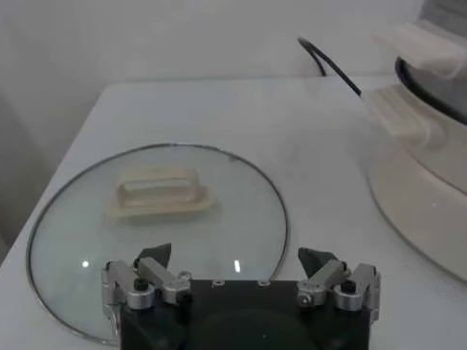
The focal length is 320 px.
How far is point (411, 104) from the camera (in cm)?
27.4
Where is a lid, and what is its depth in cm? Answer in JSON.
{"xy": [182, 195], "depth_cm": 33.1}
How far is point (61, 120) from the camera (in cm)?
67.6
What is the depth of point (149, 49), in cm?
59.4
